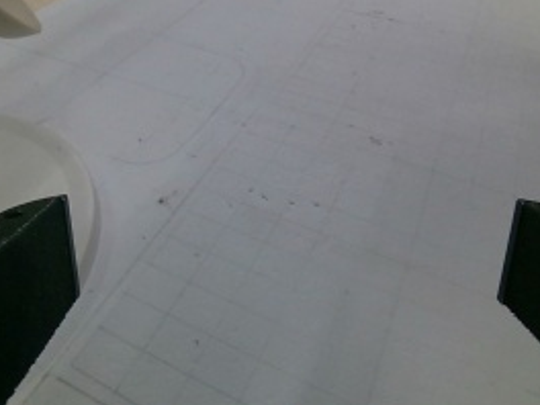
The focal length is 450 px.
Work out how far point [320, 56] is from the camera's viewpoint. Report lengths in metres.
0.384 metres.
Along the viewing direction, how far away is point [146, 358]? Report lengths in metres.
0.192 metres.
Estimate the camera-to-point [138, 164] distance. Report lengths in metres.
0.275 metres.
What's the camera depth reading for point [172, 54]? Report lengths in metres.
0.372 metres.
